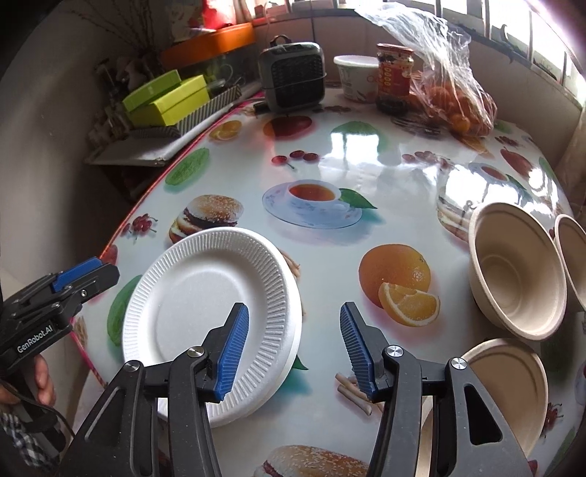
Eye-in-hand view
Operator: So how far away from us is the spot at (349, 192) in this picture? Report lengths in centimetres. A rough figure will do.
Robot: The spot at (349, 192) sits about 23 centimetres away.
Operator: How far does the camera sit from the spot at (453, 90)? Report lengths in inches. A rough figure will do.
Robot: I'd say 10 inches.
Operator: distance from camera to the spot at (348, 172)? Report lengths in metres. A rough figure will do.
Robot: About 0.25 metres from the camera.
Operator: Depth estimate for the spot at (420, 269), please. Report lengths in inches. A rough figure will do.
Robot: It's roughly 7 inches from the lens.
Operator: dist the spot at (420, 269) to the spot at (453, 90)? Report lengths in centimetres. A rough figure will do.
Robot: It comes to 35 centimetres.
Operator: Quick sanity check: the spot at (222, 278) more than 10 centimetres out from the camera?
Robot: Yes.
